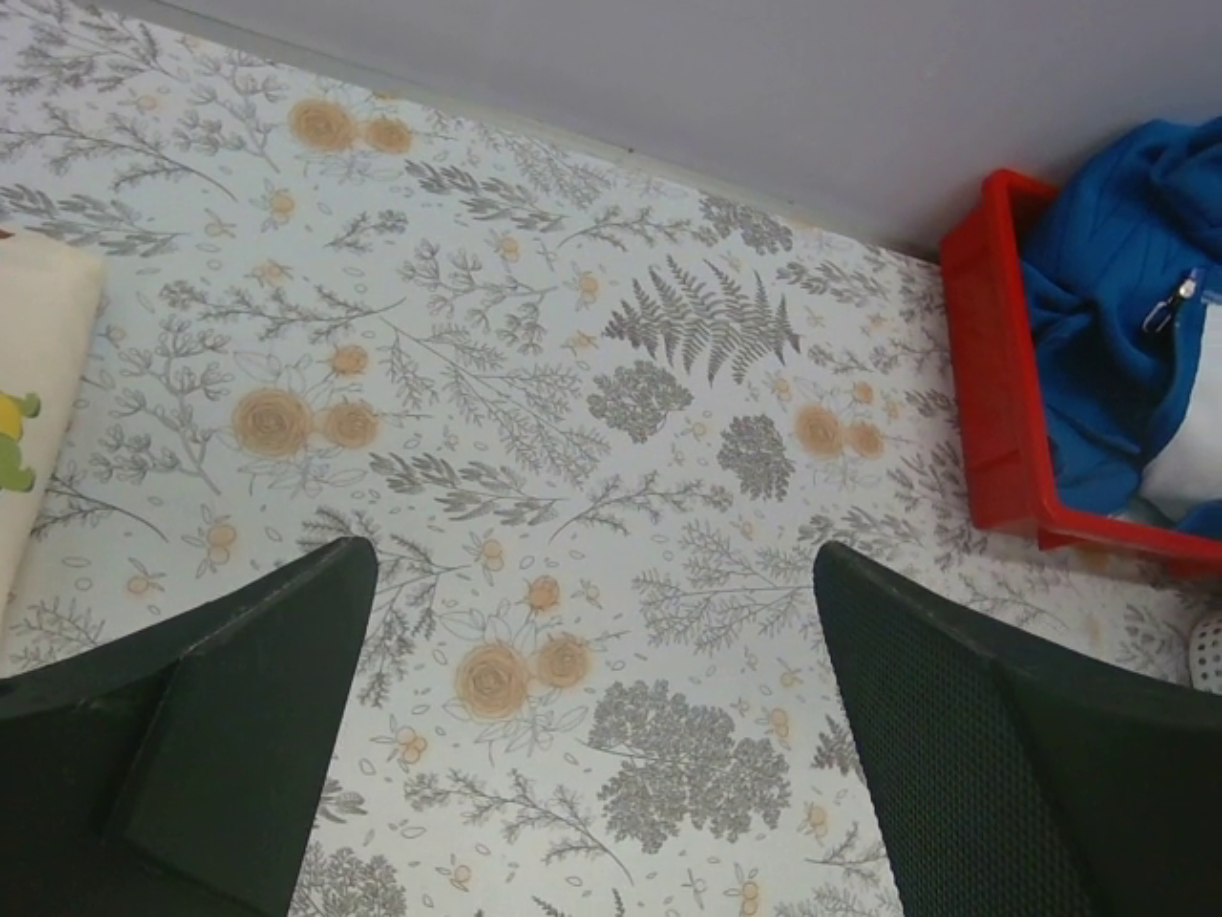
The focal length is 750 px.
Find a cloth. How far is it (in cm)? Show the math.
Pixel: (1131, 228)
Edge pixels: (1122, 138), (1122, 509)
Span in the image = 509 - 138 = 371 px
True span ~ 27.2 cm
Depth = focal length * true span / span in the image = 750 * 27.2 / 371 = 55.0 cm
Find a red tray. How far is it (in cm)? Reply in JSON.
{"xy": [1012, 488], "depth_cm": 51.7}
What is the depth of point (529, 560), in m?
0.428
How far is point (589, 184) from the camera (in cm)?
52.9
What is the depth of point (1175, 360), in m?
0.524
